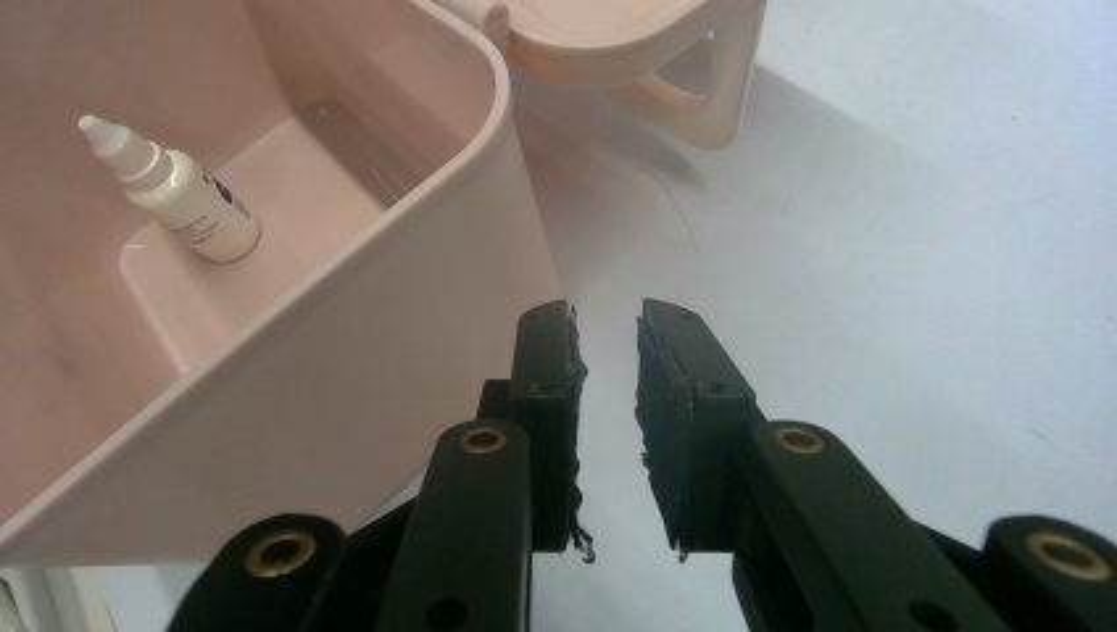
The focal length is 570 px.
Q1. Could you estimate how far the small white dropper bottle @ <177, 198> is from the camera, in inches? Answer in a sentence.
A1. Relative to the camera, the small white dropper bottle @ <177, 198> sits at a depth of 9.3 inches.

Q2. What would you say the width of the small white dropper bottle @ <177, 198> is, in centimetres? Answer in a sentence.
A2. The span of the small white dropper bottle @ <177, 198> from edge to edge is 2.8 centimetres.

